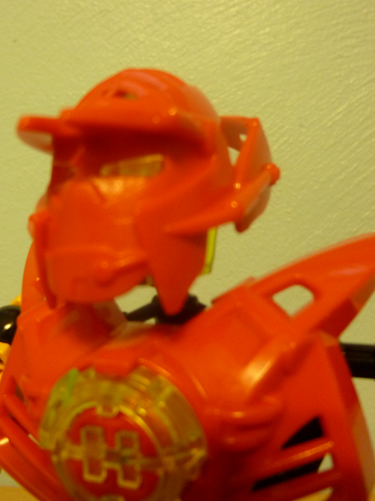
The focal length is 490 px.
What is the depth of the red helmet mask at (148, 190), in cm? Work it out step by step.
Opposite edges: (20, 137), (265, 137)
Real span ≈ 3.5 cm
Span in pixels = 265 − 20 = 245 px
Distance from the camera = focal length × real span / span in pixels = 490 × 3.5 / 245 = 7.0 cm
